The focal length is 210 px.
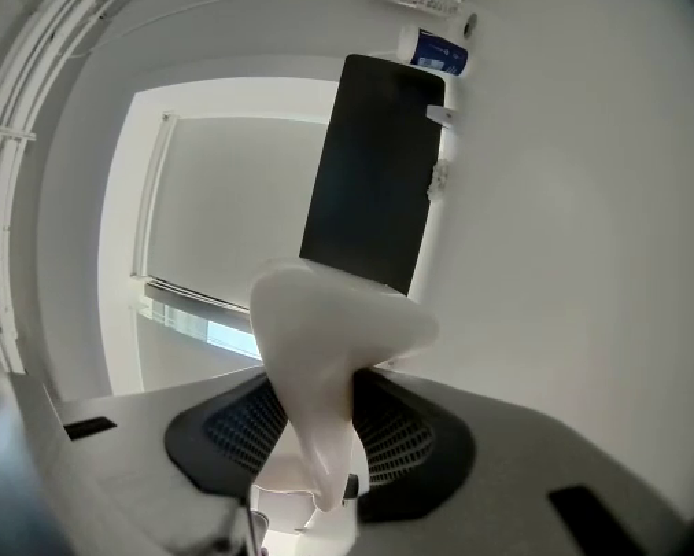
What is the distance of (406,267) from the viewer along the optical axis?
40.7 cm

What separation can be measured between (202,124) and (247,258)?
570 millimetres

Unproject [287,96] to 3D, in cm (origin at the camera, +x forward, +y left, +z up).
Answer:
(46.0, 16.4, 53.0)

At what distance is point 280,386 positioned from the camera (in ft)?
0.302

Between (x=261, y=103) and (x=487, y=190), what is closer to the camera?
(x=487, y=190)

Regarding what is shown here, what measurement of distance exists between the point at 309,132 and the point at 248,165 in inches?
9.22

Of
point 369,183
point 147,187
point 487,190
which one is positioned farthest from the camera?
point 147,187

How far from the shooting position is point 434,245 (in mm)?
386

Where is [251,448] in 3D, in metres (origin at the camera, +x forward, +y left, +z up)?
(0.073, 0.040, -0.077)

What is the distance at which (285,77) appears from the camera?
1.246ft

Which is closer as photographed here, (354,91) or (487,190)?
(487,190)

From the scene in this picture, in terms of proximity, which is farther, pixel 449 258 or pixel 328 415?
pixel 449 258

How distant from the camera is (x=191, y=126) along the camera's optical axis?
547 mm

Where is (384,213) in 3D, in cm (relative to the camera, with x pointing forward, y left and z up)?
(38.4, -7.4, 12.3)

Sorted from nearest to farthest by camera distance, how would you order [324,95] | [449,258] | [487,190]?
[487,190] → [449,258] → [324,95]

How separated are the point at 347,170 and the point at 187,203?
63.7 cm

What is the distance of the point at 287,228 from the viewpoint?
632 mm

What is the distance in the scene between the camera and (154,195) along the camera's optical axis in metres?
0.578

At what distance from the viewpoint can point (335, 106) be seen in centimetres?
33.6

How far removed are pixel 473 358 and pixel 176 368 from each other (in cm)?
98.7

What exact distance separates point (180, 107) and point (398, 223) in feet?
2.961

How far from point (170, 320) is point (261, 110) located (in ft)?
2.853

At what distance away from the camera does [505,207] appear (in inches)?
8.43
